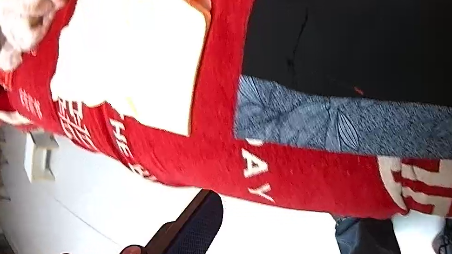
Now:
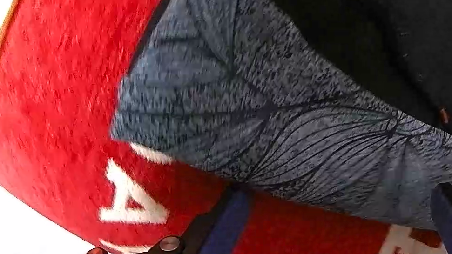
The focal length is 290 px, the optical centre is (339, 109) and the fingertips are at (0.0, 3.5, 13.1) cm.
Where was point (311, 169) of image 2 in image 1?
[298, 132]
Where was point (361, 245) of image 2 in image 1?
[365, 170]
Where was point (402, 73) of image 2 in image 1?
[327, 80]
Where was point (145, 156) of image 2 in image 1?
[253, 143]
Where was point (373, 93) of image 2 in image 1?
[315, 94]
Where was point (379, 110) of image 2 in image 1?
[319, 101]
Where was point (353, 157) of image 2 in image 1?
[314, 123]
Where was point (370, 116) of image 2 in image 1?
[317, 104]
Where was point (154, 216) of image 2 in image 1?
[263, 167]
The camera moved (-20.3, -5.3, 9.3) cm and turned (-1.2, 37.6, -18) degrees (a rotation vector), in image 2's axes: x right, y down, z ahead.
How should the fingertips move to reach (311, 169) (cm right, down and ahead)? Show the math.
Same point in image 1: (298, 132)
Lens distortion: small
With the camera's turn undone = (298, 132) rotated by (1.2, -37.6, 18) degrees = (39, 75)
Disparity in x = 39 - 311 = -272 px
Pixels from centre = 39 - 339 = -300 px
Depth = (focal length × move right - pixels from centre × move ahead) / disparity = (290 × (-20.3) - (-300) × 9.3) / (-272) = (-5887 - (-2790)) / (-272) = -3097 / (-272) = 11.4 cm
Right of the camera = (x - centre x) × depth / focal length = (311 - 339) × 11.4 / 290 = -1.1 cm
Down from the camera = (y - centre y) × depth / focal length = (169 - 109) × 11.4 / 290 = 2.4 cm
Offset = (right, down, depth) - fingertips = (-1.1, 2.4, 11.4) - (0.0, 3.5, 13.1) = (-1.1, -1.1, -1.7) cm
Would closing now pinch that exact spot? maybe
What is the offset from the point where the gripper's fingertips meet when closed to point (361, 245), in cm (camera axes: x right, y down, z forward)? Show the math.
Same point in image 1: (365, 170)
Lens distortion: noticeable, but triangulation still works here
With the camera's turn undone = (365, 170) rotated by (1.2, -37.6, 18) degrees = (133, 147)
Disparity in x = 133 - 361 = -228 px
Pixels from centre = 133 - 339 = -206 px
Depth = (focal length × move right - pixels from centre × move ahead) / disparity = (290 × (-20.3) - (-206) × 9.3) / (-228) = (-5887 - (-1915.8)) / (-228) = -3971.2 / (-228) = 17.4 cm
Right of the camera ≈ 1.4 cm
Down from the camera ≈ 8.9 cm
Offset = (right, down, depth) - fingertips = (1.4, 8.9, 17.4) - (0.0, 3.5, 13.1) = (1.4, 5.4, 4.3) cm
Would closing now pinch that exact spot? no
